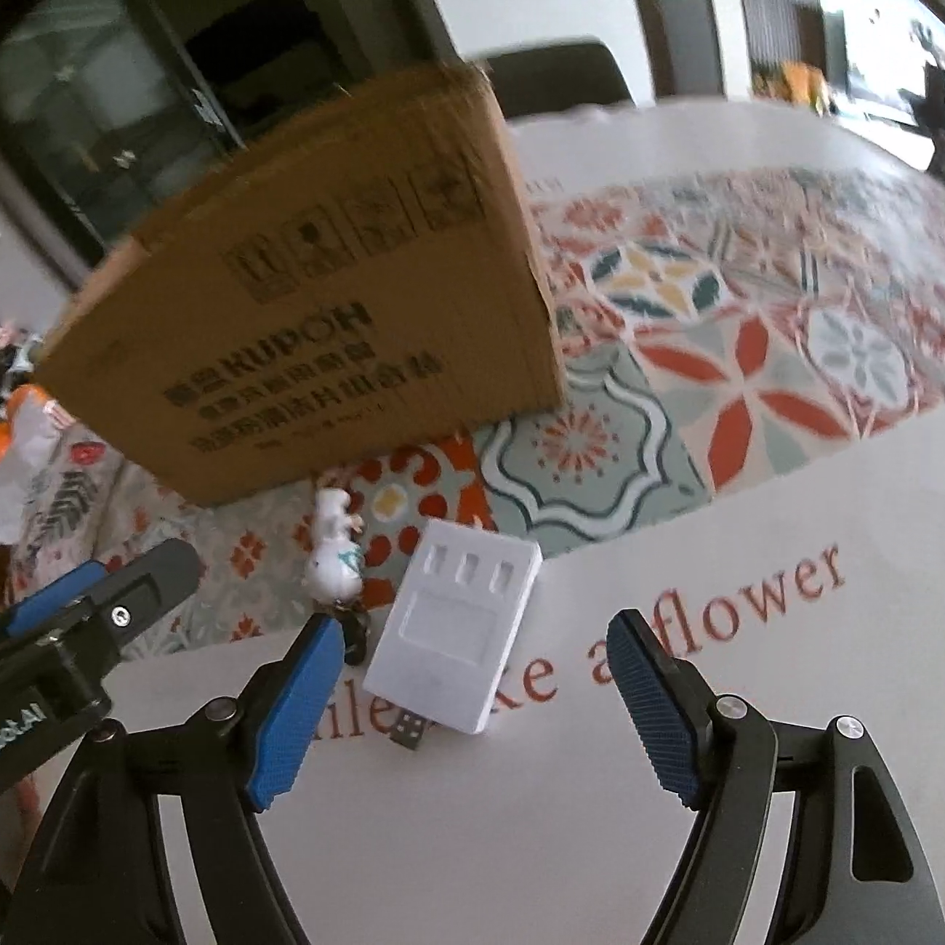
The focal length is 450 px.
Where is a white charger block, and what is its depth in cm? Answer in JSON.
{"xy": [456, 615], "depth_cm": 16.0}
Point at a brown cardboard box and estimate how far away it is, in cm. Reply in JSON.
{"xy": [342, 296], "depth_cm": 13.9}
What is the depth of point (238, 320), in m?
0.139
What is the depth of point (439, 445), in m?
0.219
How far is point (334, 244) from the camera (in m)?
0.120
